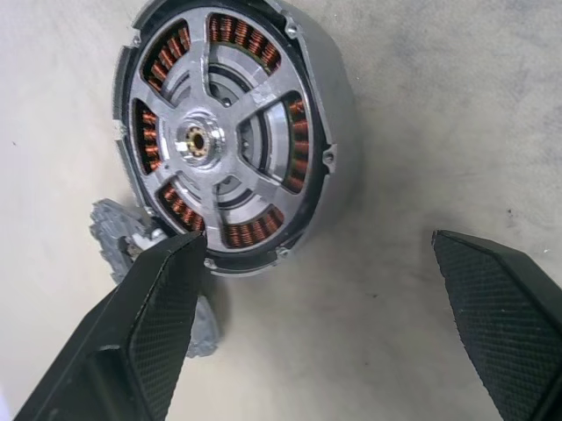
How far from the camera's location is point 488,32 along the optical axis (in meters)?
0.09

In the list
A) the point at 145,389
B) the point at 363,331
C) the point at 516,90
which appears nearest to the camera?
the point at 145,389

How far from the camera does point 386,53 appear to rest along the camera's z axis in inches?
3.93

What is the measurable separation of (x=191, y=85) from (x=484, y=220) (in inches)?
3.78

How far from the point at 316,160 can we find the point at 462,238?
4.2cm

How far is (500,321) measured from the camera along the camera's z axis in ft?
0.23

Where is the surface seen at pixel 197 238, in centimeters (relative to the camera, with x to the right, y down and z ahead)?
(-2.4, 0.8, 9.8)

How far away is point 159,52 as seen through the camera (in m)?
0.12

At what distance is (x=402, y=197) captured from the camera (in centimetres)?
10.8

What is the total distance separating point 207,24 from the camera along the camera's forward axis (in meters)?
0.10

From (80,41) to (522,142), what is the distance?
19.6 centimetres

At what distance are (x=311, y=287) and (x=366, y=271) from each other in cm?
2.5

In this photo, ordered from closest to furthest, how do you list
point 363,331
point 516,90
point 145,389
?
1. point 145,389
2. point 516,90
3. point 363,331

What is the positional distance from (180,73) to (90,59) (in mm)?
90

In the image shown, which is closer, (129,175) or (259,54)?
(259,54)

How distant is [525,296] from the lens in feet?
0.21

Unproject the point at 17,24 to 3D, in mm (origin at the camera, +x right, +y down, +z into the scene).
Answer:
(-153, -107, 195)

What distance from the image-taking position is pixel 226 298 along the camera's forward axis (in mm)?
163

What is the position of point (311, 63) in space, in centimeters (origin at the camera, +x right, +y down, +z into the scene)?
(0.7, -3.6, 8.3)

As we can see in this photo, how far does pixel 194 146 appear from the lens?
4.35 inches

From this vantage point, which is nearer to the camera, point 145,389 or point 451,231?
point 145,389

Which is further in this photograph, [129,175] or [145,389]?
[129,175]

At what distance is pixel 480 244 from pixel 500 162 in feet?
0.09
